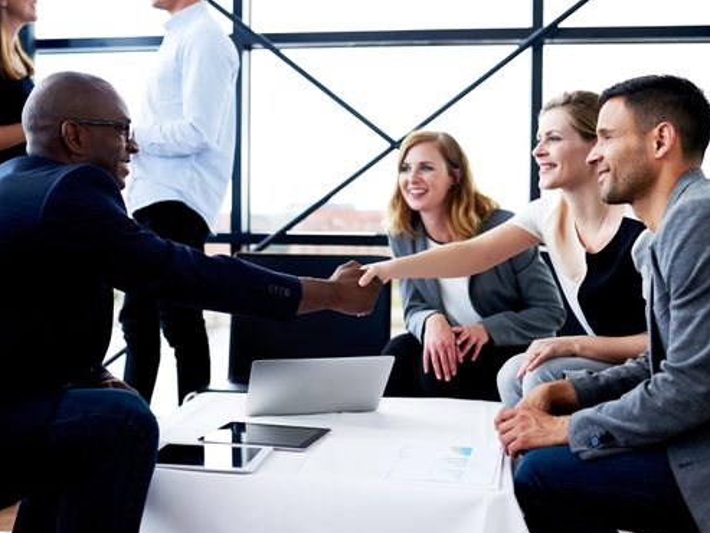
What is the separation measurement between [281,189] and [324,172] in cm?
21

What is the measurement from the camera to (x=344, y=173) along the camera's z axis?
3871mm

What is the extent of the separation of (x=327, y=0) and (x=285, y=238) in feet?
3.37

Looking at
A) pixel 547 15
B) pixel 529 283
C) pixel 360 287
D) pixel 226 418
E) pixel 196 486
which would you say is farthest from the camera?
pixel 547 15

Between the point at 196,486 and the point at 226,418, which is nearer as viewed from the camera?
the point at 196,486

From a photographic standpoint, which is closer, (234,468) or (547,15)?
(234,468)

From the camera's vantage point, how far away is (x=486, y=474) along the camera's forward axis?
138 cm

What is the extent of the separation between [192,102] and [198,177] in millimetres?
234

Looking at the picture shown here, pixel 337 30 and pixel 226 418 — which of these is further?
pixel 337 30

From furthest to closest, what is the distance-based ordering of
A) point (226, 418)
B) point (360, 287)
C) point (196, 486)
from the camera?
point (360, 287) → point (226, 418) → point (196, 486)

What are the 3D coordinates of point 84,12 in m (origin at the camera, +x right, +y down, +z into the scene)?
(-1.22, -1.14, 3.95)

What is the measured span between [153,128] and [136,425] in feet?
4.91

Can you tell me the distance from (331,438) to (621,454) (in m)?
0.49

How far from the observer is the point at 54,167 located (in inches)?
60.9

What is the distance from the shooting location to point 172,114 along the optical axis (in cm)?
282

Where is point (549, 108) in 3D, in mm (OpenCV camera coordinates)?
(520, -422, 2373)

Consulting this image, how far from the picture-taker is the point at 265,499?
133cm

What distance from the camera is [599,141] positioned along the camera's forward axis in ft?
5.53

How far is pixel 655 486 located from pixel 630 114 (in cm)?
65

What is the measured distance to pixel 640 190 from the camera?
5.27ft

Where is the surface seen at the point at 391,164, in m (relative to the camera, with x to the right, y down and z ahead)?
(0.15, -0.44, 3.82)

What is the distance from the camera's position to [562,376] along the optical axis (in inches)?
77.3

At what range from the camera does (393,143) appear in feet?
11.9
